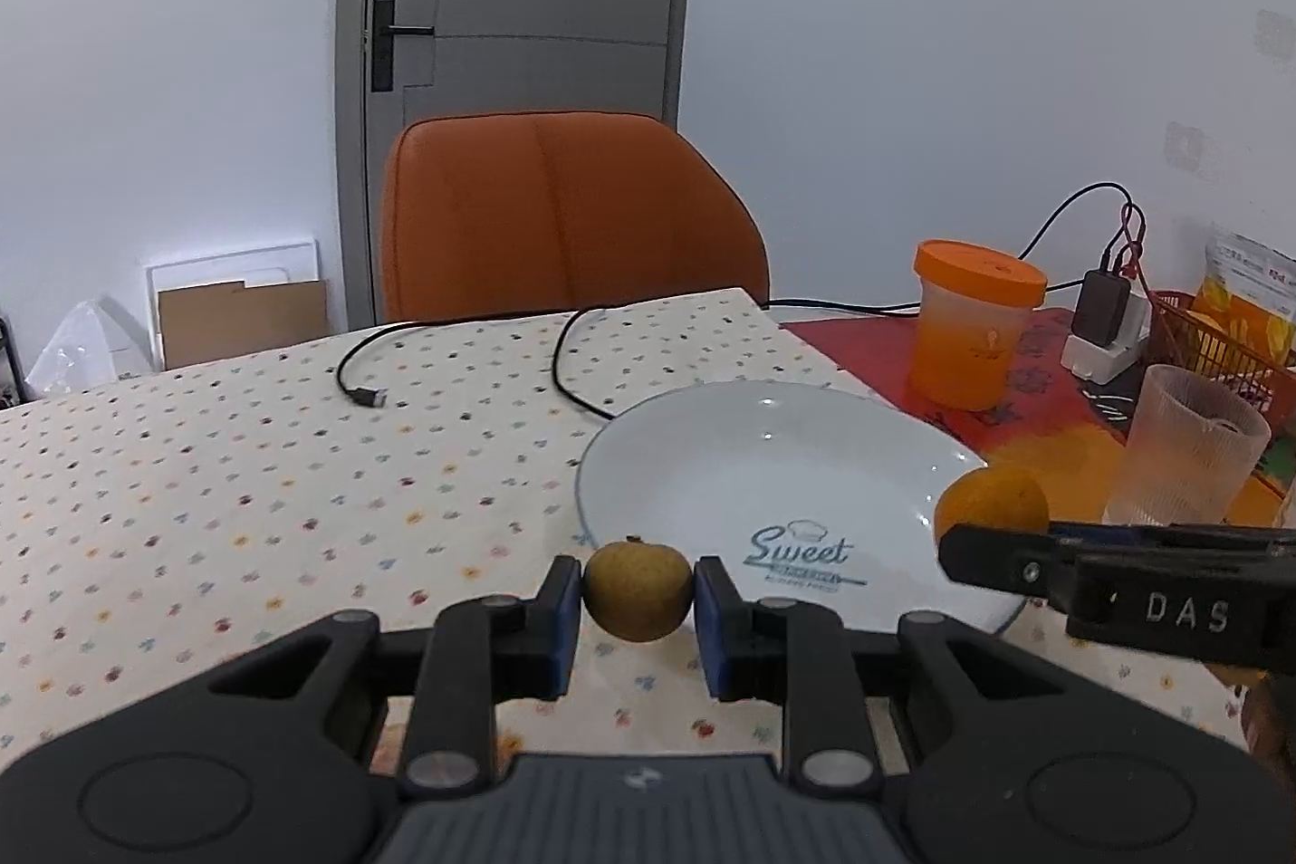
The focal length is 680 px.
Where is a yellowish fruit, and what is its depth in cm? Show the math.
Location: (636, 586)
Opposite edges: (623, 640), (649, 543)
Size in pixels = sqrt((649 - 623)**2 + (640 - 543)**2) = 100 px
Physical size ~ 2.2 cm
Depth = focal length * physical size / size in pixels = 680 * 2.2 / 100 = 15.0 cm
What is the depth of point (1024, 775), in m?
0.05
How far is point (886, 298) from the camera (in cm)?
116.8
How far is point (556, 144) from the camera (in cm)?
71.0
